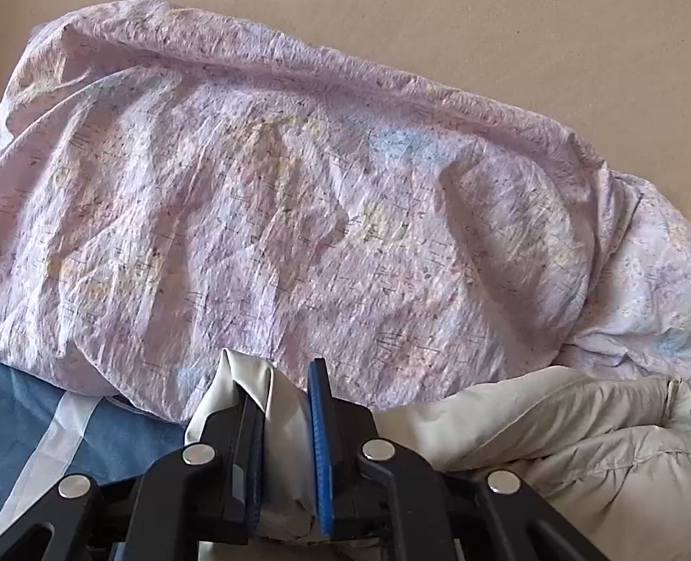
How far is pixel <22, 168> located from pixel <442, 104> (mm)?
About 320 mm apart.
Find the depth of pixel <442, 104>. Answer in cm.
Around 27 cm.
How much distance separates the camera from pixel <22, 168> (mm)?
The camera is 224 mm from pixel <22, 168>.
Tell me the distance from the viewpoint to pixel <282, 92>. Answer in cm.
Roughly 28 cm.
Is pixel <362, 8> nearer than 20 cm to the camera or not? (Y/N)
N.
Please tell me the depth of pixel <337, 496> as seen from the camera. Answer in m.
Close to 0.07 m.
